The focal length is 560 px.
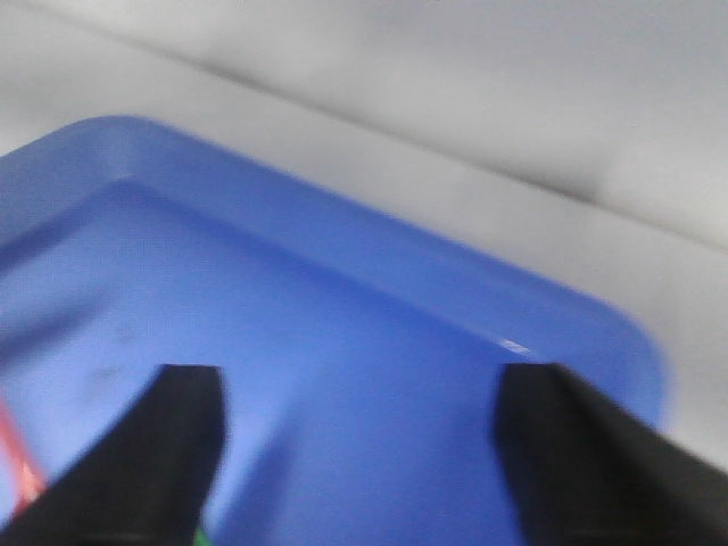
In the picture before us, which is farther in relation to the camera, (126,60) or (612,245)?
(126,60)

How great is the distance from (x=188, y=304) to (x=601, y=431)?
0.219 meters

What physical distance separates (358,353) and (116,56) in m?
0.361

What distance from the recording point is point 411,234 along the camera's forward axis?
0.930ft

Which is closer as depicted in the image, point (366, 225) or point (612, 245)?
point (366, 225)

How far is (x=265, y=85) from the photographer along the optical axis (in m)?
0.443

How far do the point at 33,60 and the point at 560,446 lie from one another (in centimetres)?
49.8

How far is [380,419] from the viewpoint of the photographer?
0.234 meters

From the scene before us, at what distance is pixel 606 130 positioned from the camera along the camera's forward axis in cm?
35.4

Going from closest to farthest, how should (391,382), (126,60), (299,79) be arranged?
1. (391,382)
2. (299,79)
3. (126,60)

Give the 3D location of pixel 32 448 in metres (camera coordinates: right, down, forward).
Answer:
(-0.120, 0.070, 0.206)

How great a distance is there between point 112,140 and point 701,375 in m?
0.335

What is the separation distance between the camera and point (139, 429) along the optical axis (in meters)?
0.085

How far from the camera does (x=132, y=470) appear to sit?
0.249 ft

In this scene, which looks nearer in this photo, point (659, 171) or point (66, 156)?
point (66, 156)

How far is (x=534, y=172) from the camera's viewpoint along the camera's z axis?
38.9 centimetres

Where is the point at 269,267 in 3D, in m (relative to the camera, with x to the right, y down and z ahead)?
(-0.049, 0.006, 0.292)

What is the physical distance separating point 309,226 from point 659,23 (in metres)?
0.222

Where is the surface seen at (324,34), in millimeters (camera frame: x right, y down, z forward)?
(-27, -156, 399)

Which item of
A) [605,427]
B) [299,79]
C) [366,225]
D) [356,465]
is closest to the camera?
[605,427]

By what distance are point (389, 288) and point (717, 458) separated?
16.3cm

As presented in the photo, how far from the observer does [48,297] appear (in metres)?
0.259

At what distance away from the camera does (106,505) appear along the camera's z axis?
0.069 meters
